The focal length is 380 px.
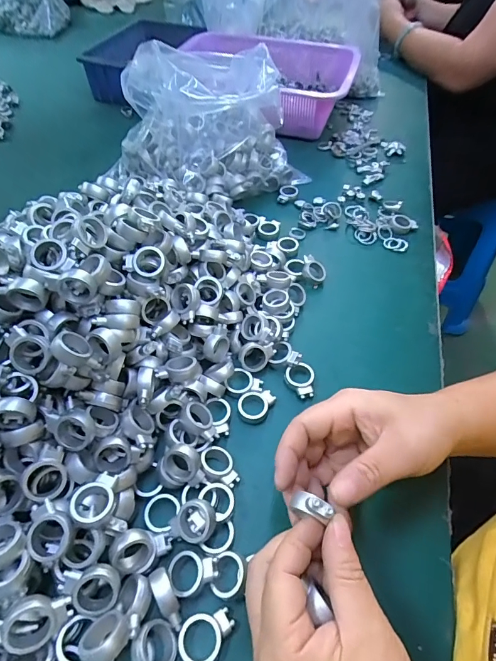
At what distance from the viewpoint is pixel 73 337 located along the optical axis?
0.272m

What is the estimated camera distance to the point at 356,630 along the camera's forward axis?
0.176 metres

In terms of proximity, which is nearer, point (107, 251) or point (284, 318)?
point (107, 251)

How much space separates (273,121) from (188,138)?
12.0cm

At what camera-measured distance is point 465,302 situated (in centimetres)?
120.3

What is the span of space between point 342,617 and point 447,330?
1.244 m

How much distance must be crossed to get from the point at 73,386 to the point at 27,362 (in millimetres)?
35

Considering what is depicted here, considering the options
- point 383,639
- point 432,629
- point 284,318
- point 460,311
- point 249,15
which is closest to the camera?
point 383,639

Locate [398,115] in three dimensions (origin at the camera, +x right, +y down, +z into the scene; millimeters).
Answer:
(245, -352, 625)

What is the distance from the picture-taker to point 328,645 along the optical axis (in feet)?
0.572

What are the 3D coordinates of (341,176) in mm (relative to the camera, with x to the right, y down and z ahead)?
(135, -224, 555)

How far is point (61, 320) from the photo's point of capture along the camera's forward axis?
11.16 inches

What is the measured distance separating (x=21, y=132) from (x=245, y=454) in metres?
0.655

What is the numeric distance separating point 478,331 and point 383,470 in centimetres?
121.8

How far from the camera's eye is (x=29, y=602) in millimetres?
211

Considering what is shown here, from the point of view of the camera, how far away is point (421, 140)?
1.904 ft

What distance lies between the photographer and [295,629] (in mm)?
173

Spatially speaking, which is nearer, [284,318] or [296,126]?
[284,318]

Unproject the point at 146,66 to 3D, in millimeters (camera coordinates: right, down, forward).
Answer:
(-109, -283, 410)

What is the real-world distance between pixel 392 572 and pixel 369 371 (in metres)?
0.160

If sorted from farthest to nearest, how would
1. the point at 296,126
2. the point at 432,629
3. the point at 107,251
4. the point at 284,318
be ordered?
the point at 296,126, the point at 284,318, the point at 107,251, the point at 432,629

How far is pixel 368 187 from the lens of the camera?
0.535 metres
